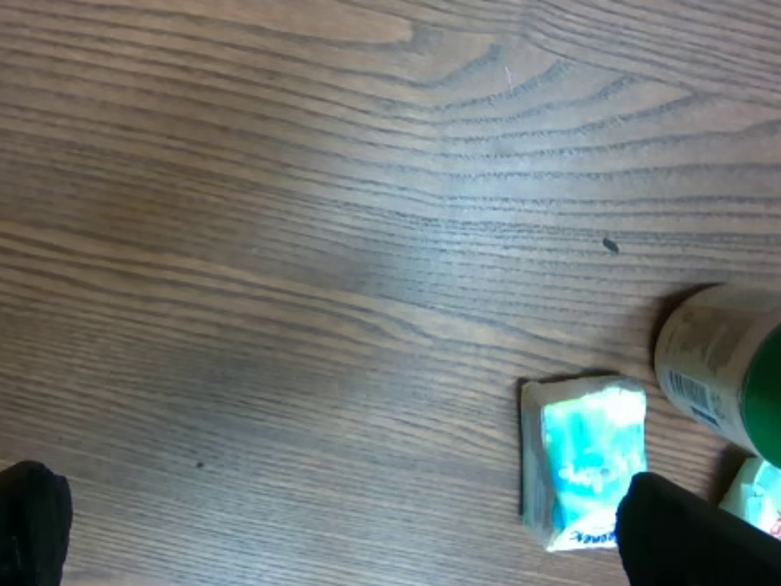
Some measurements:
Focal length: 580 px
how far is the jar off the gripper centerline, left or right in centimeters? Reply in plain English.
Best guess: 15.4 cm right.
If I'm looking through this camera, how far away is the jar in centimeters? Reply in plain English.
Roughly 20.0 cm from the viewpoint.
